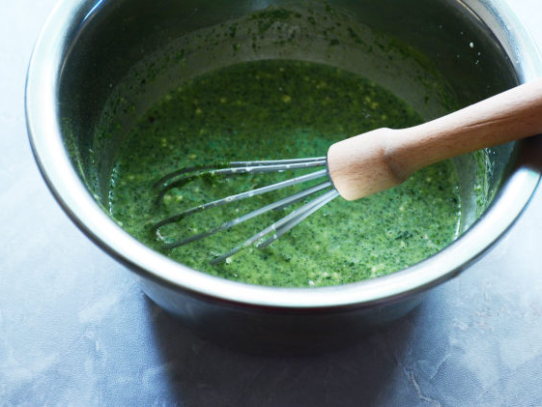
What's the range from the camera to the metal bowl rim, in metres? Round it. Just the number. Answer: 0.37
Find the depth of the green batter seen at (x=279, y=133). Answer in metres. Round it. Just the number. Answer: 0.51
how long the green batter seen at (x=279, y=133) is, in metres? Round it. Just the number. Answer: 0.15
